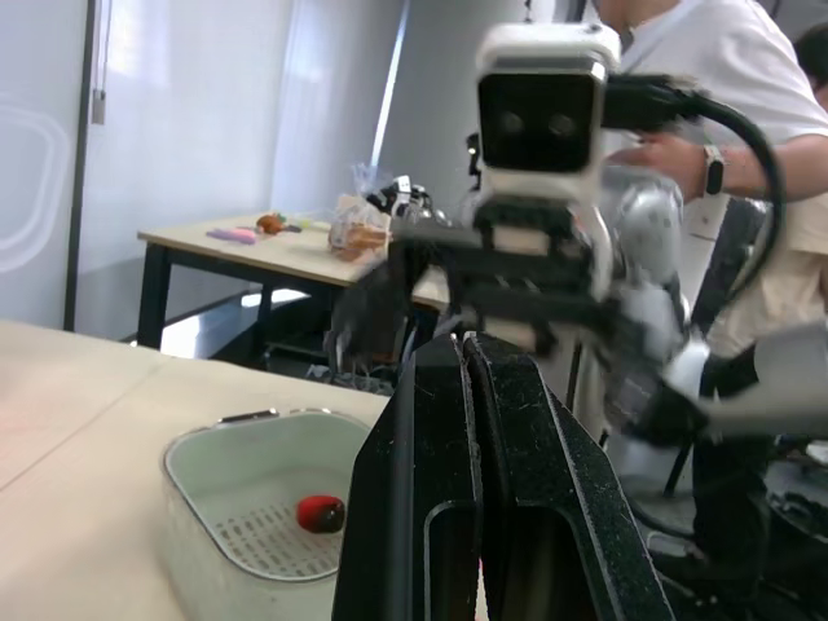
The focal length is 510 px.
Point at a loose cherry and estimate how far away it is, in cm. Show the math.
Pixel: (320, 515)
Edges: (320, 496), (320, 533)
Size in the image = 533 - 496 = 37 px
Real size: about 2.6 cm
Distance from the camera = focal length * real size / size in the image = 510 * 2.6 / 37 = 35.8 cm
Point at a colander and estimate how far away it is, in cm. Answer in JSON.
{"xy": [259, 523], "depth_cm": 34.8}
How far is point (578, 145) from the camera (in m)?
0.175
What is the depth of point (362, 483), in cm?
6.2
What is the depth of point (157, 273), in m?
1.156
